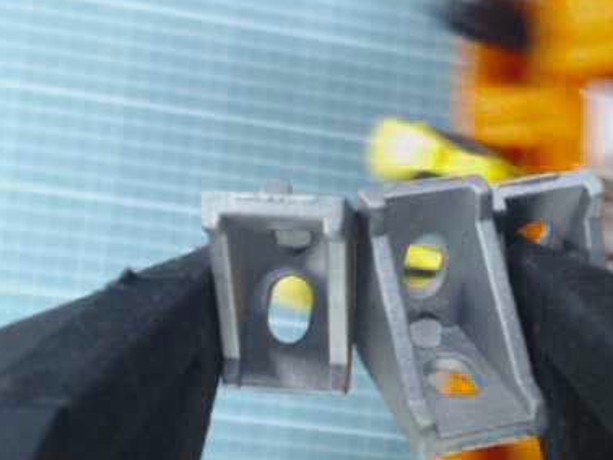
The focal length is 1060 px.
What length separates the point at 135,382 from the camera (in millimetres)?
107

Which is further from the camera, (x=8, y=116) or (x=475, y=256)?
(x=8, y=116)

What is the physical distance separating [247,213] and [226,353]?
0.02m

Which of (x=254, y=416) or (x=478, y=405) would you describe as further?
(x=254, y=416)

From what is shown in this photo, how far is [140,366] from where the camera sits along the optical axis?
0.356ft

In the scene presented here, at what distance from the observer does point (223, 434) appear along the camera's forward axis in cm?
51.7

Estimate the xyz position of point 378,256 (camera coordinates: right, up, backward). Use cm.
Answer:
(0.9, -0.3, -12.9)

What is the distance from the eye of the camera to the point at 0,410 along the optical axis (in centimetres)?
8.8

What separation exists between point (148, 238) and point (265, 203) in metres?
0.40

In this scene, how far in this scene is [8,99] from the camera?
20.44 inches

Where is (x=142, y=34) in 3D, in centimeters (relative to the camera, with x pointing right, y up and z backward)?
(-8.1, 9.7, -52.9)

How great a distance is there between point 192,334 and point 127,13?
0.42m

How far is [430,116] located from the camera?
54.6 centimetres

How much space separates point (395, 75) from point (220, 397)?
186 millimetres

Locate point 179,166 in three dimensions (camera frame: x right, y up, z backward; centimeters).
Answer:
(-6.3, 3.1, -52.7)

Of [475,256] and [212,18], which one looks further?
[212,18]

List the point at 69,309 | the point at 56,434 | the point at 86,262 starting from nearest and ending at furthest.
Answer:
the point at 56,434
the point at 69,309
the point at 86,262

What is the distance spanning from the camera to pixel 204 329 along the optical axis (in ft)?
0.44

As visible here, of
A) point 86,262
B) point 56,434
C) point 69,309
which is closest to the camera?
point 56,434

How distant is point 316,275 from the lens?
0.464 ft

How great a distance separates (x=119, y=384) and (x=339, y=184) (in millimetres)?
438

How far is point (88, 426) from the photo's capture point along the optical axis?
95 millimetres

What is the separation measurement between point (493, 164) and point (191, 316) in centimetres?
20.3
